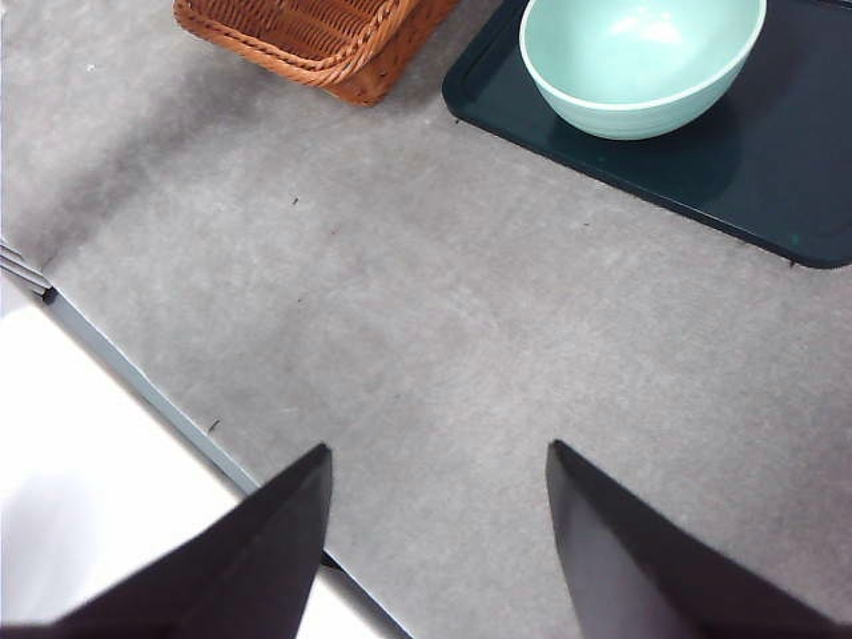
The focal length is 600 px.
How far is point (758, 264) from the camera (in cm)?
30.2
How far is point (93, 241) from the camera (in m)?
0.459
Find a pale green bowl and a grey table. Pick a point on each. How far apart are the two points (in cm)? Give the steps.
Pale green bowl: pixel (639, 60), depth ≈ 36.3 cm
Grey table: pixel (439, 334), depth ≈ 33.9 cm
Offset in the image plane ≈ 20.4 cm
Depth offset = 36.3 - 33.9 = 2.4 cm
Total distance = √(offset in the image plane² + depth offset²) = √(20.4² + 2.4²) = 20.5 cm
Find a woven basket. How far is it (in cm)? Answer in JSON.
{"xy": [321, 37], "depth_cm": 45.7}
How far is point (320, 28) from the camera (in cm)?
46.1
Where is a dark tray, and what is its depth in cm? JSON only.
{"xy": [772, 175], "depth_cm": 31.3}
